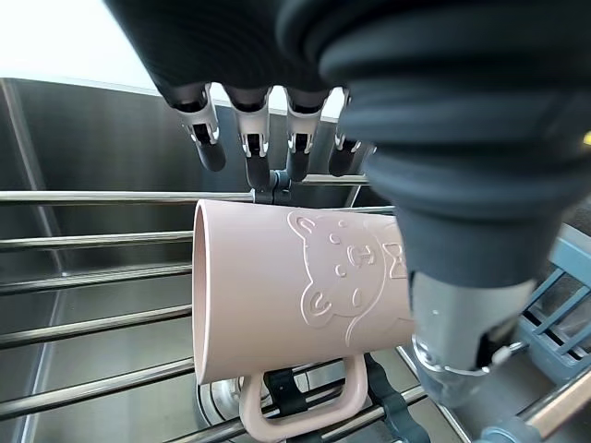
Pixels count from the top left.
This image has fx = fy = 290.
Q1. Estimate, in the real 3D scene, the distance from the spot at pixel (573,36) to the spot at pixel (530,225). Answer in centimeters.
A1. 2.6

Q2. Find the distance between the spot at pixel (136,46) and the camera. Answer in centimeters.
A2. 6.5

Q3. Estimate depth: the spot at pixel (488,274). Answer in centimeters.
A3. 5.0

